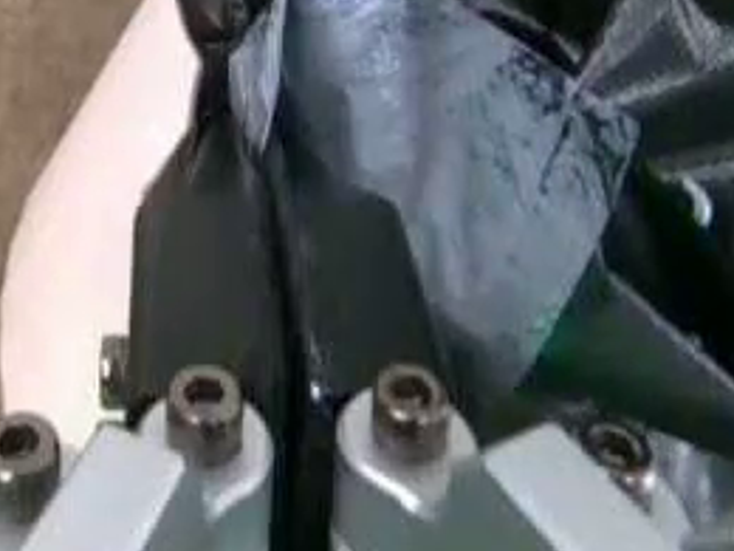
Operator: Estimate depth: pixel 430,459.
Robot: 9.2 centimetres
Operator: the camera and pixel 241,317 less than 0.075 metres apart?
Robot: no
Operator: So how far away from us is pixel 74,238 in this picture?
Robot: 32.6 centimetres
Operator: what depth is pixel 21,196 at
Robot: 41.6 centimetres
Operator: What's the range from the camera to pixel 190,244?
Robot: 11.2 centimetres
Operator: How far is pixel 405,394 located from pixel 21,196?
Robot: 36.3 centimetres
